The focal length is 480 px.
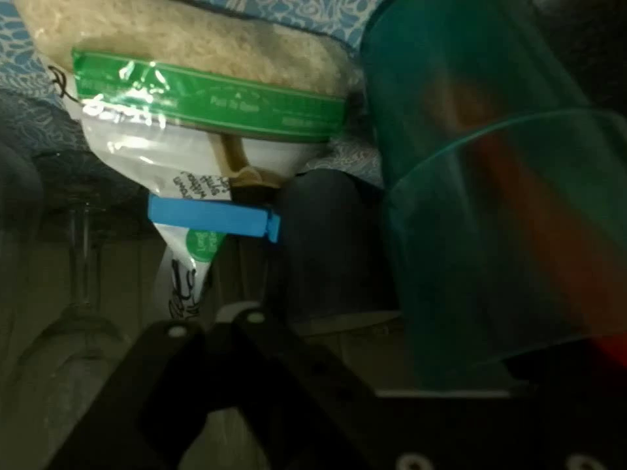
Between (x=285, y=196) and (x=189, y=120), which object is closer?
(x=189, y=120)

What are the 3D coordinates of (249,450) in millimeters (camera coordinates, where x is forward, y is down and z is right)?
(357, 162, -48)

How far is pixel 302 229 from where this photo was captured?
303 mm

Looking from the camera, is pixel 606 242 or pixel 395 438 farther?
pixel 606 242

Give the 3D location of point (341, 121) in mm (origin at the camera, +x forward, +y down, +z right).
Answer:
(205, -49, 12)

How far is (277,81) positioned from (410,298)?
0.309ft

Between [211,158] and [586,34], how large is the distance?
184 millimetres

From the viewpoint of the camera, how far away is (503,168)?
0.134m

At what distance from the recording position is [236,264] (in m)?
0.400

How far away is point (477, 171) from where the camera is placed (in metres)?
0.139

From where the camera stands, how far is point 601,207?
0.121m

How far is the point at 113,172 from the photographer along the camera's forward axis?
0.919ft

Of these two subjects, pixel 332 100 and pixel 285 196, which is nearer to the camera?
pixel 332 100

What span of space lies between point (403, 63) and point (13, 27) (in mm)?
142

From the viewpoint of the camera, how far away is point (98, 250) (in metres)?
0.363

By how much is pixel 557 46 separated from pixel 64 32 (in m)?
0.215

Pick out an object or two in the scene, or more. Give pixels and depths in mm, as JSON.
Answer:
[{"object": "clipped rice bag", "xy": [196, 98], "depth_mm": 172}, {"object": "dark cup", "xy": [330, 247], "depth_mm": 297}]

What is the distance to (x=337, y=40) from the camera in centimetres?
20.1
